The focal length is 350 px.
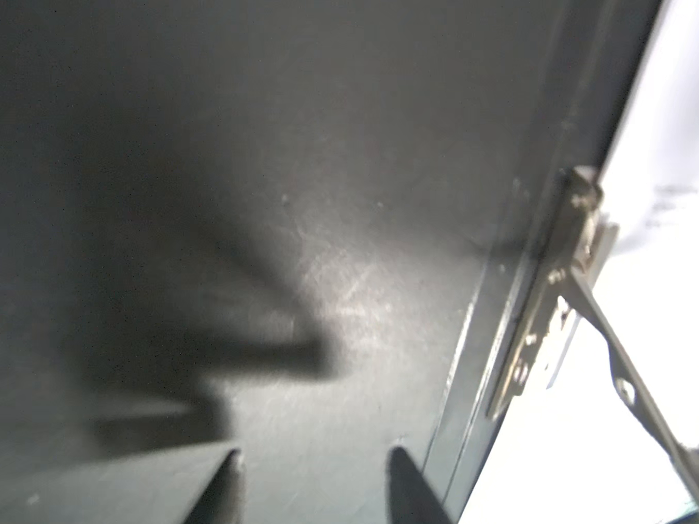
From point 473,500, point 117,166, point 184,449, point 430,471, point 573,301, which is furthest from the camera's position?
point 473,500

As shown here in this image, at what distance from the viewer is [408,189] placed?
0.095 meters

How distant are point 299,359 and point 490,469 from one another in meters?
0.136

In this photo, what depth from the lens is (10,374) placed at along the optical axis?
0.068 metres

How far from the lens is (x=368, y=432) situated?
0.127 meters

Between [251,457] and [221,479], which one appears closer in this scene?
[221,479]

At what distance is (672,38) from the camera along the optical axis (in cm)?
11.6

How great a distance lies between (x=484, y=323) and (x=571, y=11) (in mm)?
88

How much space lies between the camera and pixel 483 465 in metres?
0.175

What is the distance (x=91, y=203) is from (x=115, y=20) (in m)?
0.031

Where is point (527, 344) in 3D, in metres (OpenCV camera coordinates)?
(0.070, 0.031, 0.146)

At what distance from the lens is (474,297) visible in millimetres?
124

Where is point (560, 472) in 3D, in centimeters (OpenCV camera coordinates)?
(12.5, 11.8, 22.1)

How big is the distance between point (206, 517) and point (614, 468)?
296mm

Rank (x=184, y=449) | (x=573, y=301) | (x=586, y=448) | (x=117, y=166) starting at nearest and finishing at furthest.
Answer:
(x=117, y=166) → (x=184, y=449) → (x=573, y=301) → (x=586, y=448)

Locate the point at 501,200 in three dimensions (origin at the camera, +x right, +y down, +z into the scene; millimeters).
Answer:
(45, -17, 111)

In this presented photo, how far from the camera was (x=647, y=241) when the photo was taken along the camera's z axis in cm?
15.7

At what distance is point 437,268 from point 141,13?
9.2cm

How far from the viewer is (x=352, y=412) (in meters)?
0.120

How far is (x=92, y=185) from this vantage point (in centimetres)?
6.3

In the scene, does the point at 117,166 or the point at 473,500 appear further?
the point at 473,500

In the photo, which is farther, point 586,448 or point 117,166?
point 586,448

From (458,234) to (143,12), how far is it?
0.091 metres
